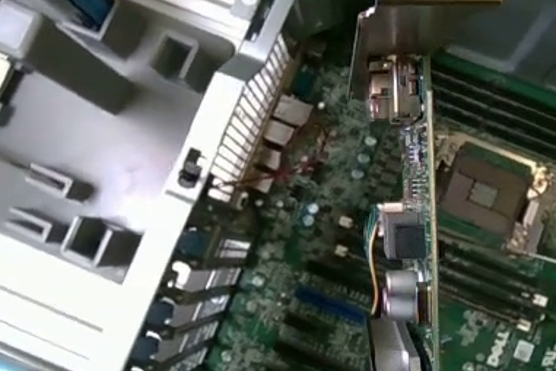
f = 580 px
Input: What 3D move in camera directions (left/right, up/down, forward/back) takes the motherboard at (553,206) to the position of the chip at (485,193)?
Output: 5.0 cm to the left, then 1.0 cm up, then 0.2 cm forward
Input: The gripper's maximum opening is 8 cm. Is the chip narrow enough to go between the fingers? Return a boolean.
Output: true
